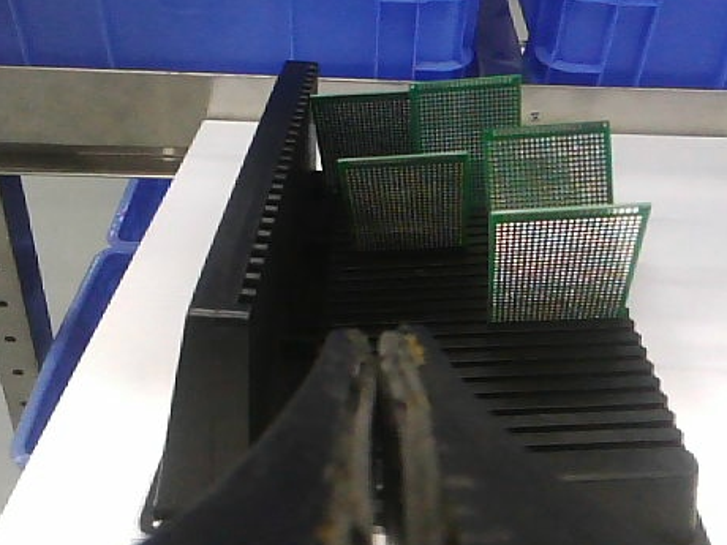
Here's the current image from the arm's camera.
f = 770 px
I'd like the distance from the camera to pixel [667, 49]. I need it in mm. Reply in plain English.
From the viewpoint of this photo, pixel [667, 49] is 570 mm away.
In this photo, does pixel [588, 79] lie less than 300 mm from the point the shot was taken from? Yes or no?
No
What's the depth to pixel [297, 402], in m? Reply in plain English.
Pixel [297, 402] is at a depth of 0.098 m.
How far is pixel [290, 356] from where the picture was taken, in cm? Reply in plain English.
Pixel [290, 356] lies at roughly 34.4 cm from the camera.
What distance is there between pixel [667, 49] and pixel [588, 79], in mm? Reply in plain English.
Going straight from pixel [667, 49] to pixel [588, 79] covers 60 mm.
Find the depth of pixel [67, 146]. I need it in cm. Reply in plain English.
Relative to the camera, pixel [67, 146] sits at a depth of 64.5 cm.
